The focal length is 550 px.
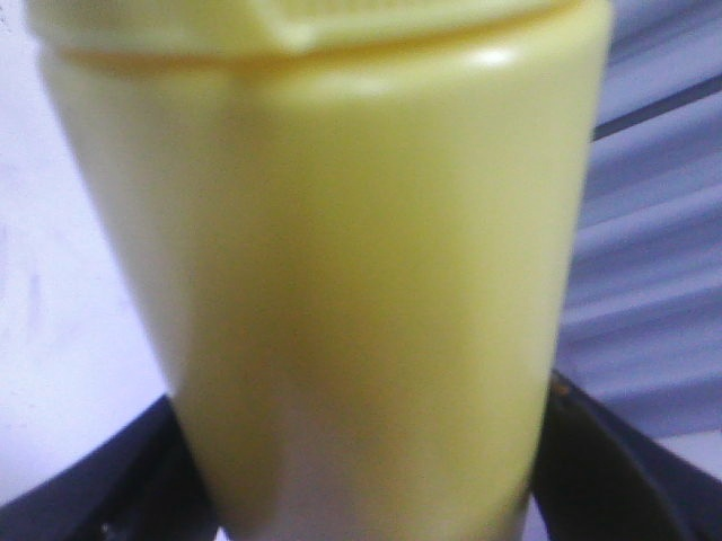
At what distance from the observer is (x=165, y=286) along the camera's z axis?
6.6 centimetres

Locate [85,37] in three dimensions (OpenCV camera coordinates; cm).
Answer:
(-3.8, -3.1, 7.9)

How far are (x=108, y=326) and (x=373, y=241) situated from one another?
0.824 ft

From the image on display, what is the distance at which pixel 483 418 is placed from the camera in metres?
0.07

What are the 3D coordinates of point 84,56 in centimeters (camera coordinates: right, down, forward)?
(-3.7, -2.7, 7.7)

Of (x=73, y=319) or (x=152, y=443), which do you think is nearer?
(x=152, y=443)

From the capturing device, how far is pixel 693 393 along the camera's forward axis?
843mm

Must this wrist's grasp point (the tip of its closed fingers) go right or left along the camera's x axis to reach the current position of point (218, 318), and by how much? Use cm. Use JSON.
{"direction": "left", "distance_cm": 1.9}

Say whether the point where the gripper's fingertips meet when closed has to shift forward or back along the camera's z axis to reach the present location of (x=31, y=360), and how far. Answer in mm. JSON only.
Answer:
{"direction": "forward", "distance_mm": 117}

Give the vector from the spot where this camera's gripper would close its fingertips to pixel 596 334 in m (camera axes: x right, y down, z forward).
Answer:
(0.372, 0.088, 0.763)

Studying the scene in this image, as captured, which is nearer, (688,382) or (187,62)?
(187,62)

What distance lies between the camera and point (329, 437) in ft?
0.22

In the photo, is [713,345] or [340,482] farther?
[713,345]

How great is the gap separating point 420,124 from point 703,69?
83.9cm

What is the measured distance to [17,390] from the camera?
0.22 metres

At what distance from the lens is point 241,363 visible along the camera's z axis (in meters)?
0.07

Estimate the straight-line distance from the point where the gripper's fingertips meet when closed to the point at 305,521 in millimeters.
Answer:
43

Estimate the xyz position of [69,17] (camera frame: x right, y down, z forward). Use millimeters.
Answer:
(-41, -34, 80)

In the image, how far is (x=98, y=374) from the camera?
0.850ft

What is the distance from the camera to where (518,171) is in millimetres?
62

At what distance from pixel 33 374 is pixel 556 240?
235 millimetres

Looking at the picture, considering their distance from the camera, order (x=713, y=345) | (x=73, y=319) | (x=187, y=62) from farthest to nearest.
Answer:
(x=713, y=345) → (x=73, y=319) → (x=187, y=62)

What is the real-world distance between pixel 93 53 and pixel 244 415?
0.05 meters

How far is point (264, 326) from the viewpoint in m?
0.06

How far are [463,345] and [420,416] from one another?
0.01 meters

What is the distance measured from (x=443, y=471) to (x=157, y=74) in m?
0.06

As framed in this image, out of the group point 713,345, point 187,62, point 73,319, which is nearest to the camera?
point 187,62
